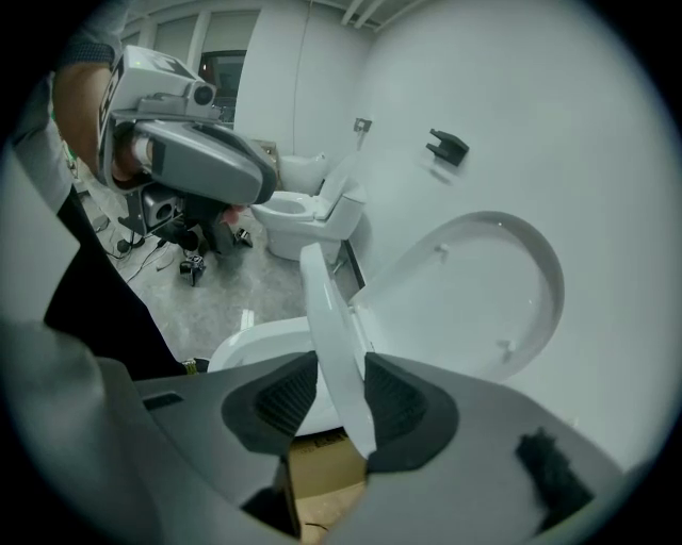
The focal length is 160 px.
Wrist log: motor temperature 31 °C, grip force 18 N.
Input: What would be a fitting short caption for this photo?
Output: Gripper lifting a toilet seat
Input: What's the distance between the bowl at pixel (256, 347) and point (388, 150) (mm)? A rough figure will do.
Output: About 1317 millimeters
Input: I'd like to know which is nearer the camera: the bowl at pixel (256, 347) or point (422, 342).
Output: Point (422, 342)
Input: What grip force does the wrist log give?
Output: 18 N
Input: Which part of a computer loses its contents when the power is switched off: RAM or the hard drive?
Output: RAM
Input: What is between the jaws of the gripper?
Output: A white toilet seat
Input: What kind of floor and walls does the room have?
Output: The room has a grey floor and plain white walls.
